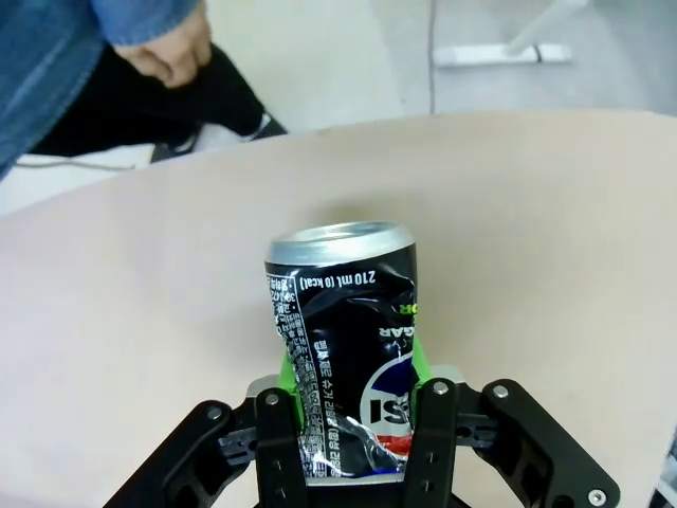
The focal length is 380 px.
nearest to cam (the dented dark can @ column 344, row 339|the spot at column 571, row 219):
The dented dark can @ column 344, row 339.
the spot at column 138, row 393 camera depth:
21.8 cm.
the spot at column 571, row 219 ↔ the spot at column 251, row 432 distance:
19.8 cm.
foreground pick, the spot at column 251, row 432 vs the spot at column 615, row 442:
The spot at column 251, row 432.
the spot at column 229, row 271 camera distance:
20.4 cm.
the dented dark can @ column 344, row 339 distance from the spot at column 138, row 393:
18.3 cm.
